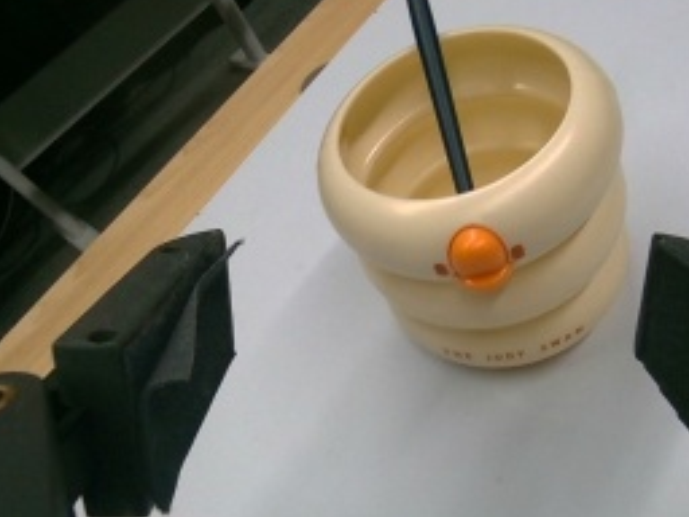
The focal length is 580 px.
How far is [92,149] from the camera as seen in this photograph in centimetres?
196.0

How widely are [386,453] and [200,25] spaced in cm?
214.8

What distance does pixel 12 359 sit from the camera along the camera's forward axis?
1.292 feet

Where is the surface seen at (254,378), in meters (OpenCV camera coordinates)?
(-0.043, 0.057, 0.283)

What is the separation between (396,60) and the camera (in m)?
0.212

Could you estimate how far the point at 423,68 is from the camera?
201mm

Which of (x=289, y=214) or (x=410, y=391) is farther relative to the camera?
(x=289, y=214)

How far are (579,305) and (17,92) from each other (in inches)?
63.67

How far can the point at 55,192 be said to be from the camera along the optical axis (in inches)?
74.12

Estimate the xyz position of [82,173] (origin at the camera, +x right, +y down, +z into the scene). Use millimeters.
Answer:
(-835, -272, 1890)

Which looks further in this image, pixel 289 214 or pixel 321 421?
pixel 289 214

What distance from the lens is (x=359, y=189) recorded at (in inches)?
7.18

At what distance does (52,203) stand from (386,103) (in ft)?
5.005

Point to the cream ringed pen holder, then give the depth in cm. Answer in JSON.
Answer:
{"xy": [485, 205], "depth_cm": 16.2}

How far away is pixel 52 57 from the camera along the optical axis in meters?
1.524

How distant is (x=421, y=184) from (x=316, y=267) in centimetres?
7.8

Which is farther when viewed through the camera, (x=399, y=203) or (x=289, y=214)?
(x=289, y=214)

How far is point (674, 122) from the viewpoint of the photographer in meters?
0.267
